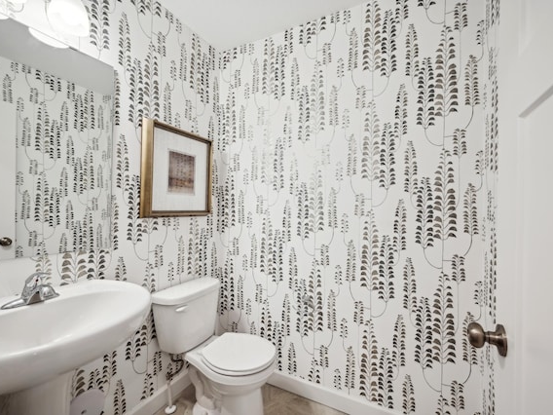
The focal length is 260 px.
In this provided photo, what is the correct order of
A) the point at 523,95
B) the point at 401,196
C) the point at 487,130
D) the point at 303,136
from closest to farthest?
1. the point at 523,95
2. the point at 487,130
3. the point at 401,196
4. the point at 303,136

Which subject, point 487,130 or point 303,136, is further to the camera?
point 303,136

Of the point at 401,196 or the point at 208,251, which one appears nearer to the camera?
the point at 401,196

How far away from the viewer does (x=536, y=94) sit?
1.48ft

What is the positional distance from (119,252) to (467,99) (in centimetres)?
197

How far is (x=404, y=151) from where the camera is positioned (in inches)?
55.4

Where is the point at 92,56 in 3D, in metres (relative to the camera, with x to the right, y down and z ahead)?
(-0.88, -0.72, 1.25)

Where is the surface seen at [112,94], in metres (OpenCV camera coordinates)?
(-0.84, -0.58, 1.33)

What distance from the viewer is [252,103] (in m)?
1.87

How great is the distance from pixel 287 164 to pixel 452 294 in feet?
3.94

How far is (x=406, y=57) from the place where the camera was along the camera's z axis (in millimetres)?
1399

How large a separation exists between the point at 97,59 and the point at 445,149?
1806 mm

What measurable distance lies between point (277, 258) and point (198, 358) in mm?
740

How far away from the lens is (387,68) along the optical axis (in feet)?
4.72

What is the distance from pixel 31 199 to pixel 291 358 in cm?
167

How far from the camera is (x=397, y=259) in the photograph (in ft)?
4.66

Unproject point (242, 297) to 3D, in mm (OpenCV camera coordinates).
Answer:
(-249, 675, 1921)

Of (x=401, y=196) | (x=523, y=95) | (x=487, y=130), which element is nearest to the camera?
(x=523, y=95)

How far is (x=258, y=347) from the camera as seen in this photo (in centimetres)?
145

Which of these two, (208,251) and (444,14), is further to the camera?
(208,251)

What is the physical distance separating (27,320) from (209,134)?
4.70 ft

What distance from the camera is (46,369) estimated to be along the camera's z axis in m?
0.68

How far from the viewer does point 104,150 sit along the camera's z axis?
1298 mm
